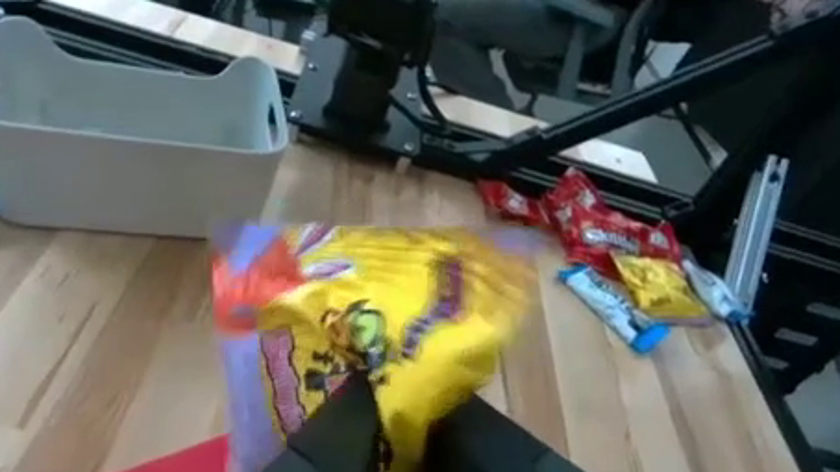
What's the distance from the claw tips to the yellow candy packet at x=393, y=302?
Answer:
Approx. 0.020m
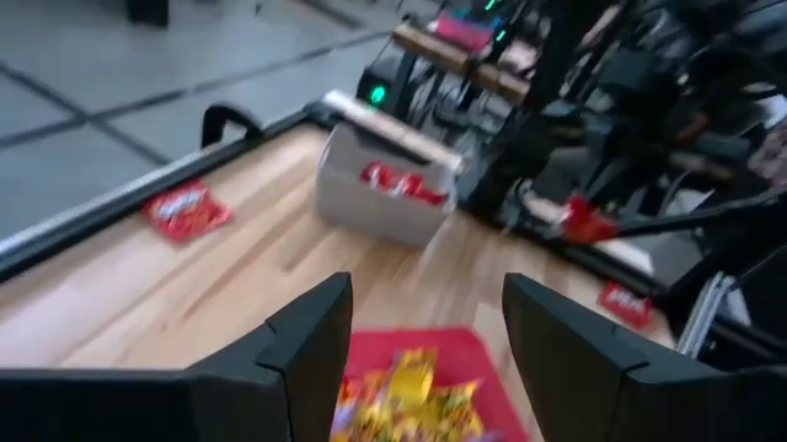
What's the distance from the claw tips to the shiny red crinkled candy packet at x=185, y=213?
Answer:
Approx. 0.446m
